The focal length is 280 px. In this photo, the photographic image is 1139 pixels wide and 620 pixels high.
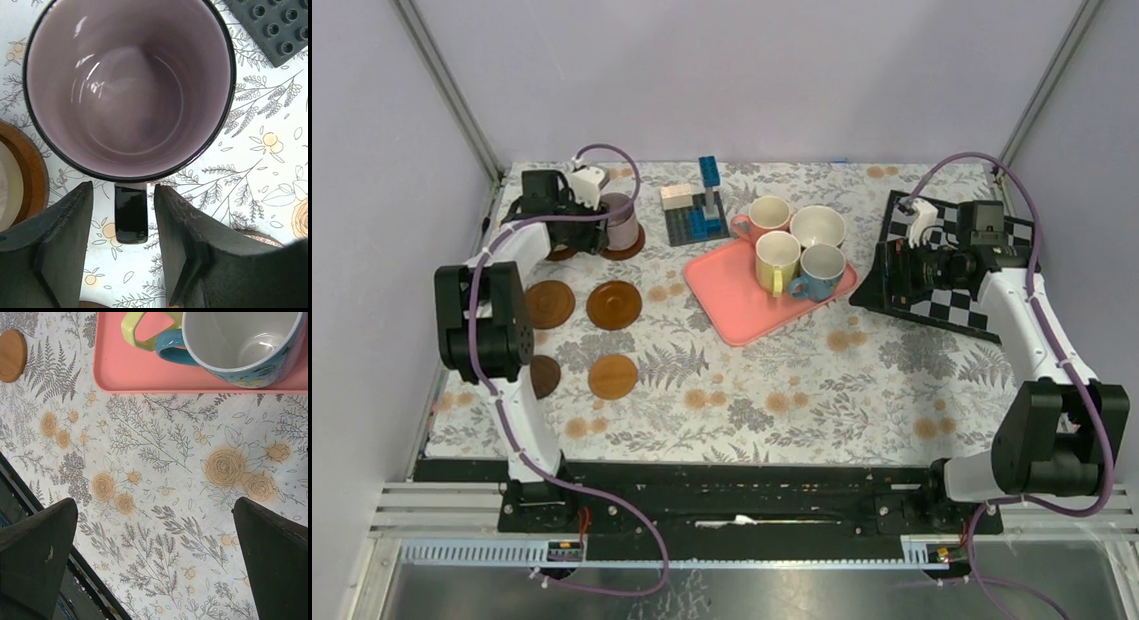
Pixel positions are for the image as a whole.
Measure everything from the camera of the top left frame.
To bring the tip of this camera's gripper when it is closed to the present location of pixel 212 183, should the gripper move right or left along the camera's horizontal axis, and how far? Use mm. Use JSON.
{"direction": "right", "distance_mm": 60}

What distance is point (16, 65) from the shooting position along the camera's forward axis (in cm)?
20.0

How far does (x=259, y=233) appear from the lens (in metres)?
0.217

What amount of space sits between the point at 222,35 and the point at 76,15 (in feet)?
0.219

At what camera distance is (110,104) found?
18.8 cm

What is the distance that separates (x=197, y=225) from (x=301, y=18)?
0.620 feet

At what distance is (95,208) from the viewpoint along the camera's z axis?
0.682 ft

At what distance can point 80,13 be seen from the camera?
0.415 feet

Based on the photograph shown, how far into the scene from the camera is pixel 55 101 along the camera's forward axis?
14.0 cm

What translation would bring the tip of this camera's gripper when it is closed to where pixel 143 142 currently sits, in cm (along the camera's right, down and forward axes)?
(0.9, -2.8, 4.2)

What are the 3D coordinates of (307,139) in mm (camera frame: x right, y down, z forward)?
(115, -11, 218)

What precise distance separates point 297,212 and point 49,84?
0.198 m

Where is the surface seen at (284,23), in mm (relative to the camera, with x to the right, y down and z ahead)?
(91, -92, 205)

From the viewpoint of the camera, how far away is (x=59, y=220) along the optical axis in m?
0.088

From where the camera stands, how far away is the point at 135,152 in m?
0.189

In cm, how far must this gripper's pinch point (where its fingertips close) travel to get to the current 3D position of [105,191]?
6.4

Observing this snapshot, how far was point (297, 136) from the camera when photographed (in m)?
0.217

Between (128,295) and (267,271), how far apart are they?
199 millimetres

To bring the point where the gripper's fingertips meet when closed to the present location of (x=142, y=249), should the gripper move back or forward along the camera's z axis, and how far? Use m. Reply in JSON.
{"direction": "forward", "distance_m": 0.064}

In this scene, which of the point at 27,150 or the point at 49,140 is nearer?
the point at 49,140

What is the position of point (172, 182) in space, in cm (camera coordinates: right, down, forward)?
(1.4, 2.2, 21.2)

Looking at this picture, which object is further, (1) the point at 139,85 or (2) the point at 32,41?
(1) the point at 139,85

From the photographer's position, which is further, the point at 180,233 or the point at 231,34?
the point at 231,34

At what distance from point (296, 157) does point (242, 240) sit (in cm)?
16.5

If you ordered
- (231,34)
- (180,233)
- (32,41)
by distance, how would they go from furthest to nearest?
1. (231,34)
2. (32,41)
3. (180,233)

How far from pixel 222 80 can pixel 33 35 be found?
0.084 meters

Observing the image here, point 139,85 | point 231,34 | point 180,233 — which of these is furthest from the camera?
point 231,34
